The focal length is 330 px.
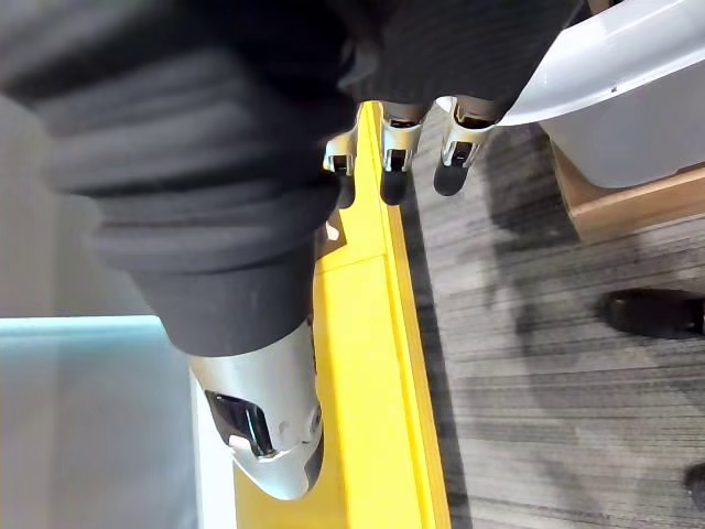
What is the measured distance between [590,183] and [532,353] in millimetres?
315

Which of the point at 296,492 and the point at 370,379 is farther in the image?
the point at 370,379

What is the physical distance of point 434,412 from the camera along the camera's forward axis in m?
0.68

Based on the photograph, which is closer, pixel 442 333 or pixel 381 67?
pixel 381 67

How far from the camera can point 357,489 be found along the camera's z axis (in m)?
0.52

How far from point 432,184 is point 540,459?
54.3cm

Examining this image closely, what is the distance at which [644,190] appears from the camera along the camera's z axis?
0.37 meters

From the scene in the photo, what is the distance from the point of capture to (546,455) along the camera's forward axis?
1.826ft

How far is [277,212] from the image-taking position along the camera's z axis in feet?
0.17

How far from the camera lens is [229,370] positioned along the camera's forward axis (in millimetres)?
63

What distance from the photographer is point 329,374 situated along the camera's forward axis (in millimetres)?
566

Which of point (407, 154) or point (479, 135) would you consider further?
point (407, 154)

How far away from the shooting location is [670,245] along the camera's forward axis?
486 millimetres

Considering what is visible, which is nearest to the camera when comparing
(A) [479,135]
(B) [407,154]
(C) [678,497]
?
(A) [479,135]

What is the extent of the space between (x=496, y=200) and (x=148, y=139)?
26.82 inches

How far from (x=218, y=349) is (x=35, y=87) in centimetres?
4.5

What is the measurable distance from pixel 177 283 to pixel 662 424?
673 millimetres

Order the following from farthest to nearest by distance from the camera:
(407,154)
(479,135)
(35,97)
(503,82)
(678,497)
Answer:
(678,497), (407,154), (479,135), (503,82), (35,97)

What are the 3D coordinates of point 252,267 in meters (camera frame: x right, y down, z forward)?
(-0.015, -0.002, 0.055)

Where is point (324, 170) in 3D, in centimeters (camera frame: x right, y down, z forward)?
(-0.4, -2.0, 6.3)

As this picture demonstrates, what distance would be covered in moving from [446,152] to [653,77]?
0.411 ft

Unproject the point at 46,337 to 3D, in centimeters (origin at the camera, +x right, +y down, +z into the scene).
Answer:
(-69.1, 14.2, 78.1)

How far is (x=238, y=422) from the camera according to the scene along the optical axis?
0.07 meters
